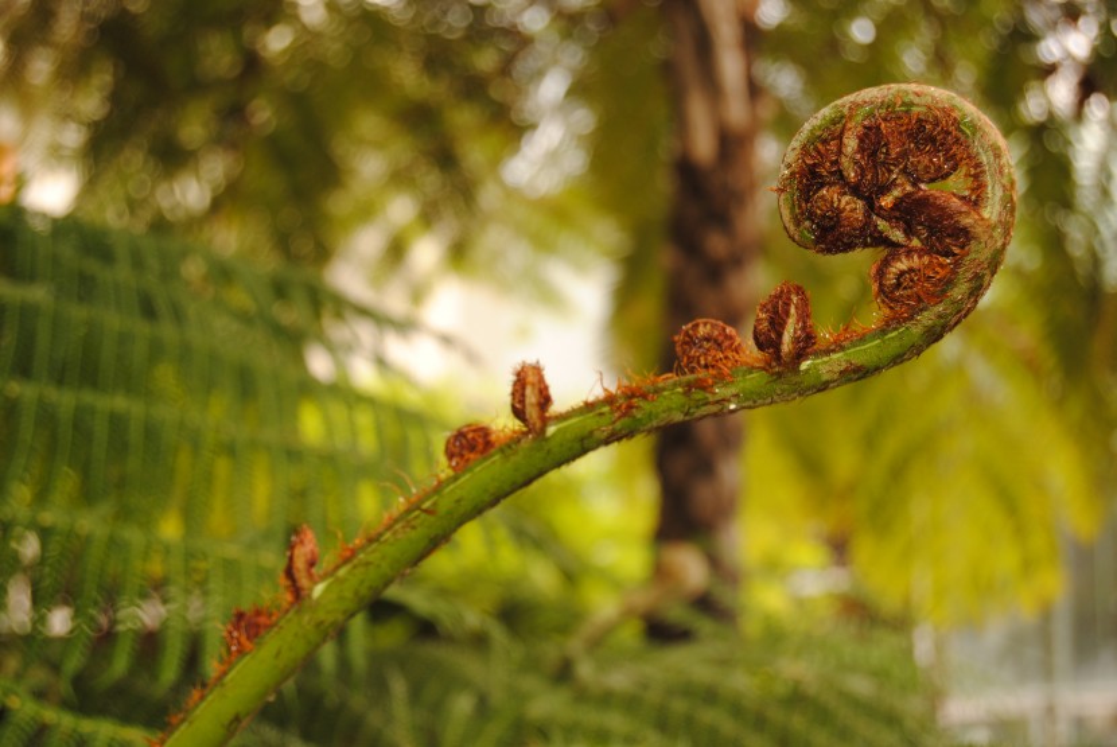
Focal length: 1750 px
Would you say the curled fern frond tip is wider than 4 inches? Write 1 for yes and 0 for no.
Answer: 0
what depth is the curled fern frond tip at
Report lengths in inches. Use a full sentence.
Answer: The depth of the curled fern frond tip is 17.2 inches.
